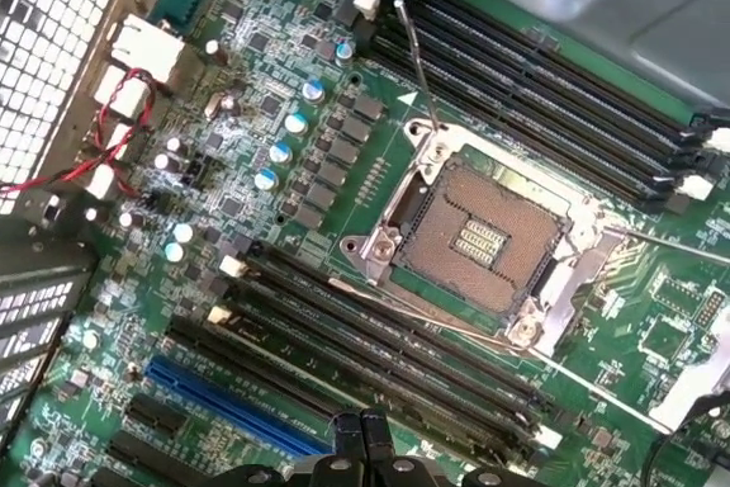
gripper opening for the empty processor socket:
5.8 cm
